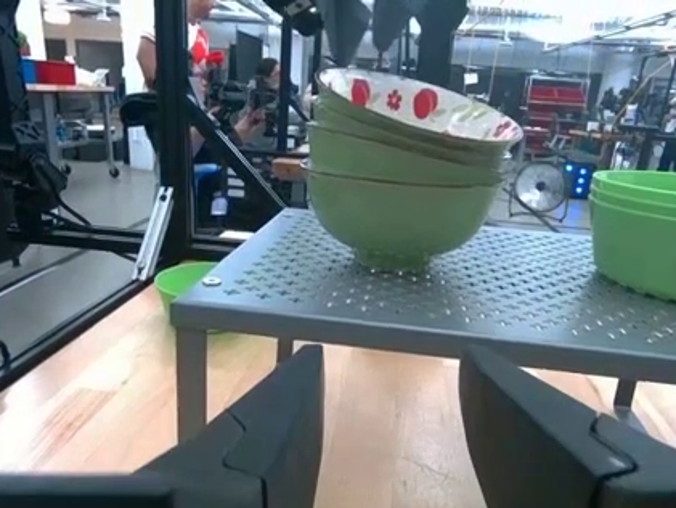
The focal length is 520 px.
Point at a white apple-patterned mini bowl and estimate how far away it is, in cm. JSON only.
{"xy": [418, 106], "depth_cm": 33.0}
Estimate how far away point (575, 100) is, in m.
3.21
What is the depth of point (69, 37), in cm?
345.8
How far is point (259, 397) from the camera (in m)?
0.08
